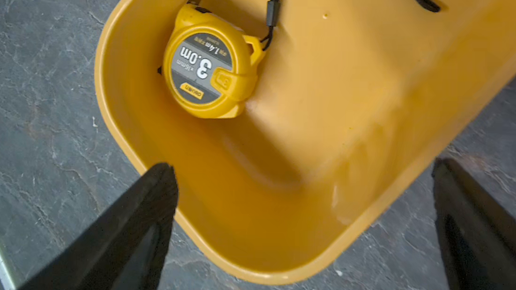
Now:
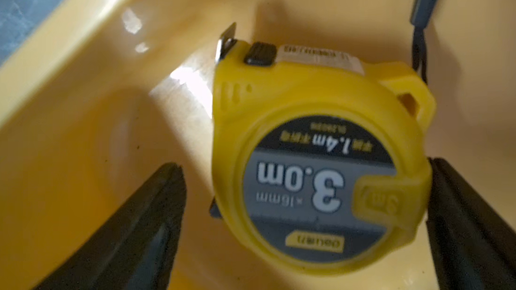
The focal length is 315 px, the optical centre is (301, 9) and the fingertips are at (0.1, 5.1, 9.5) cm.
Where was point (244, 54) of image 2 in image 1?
[196, 7]
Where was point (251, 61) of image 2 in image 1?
[198, 9]
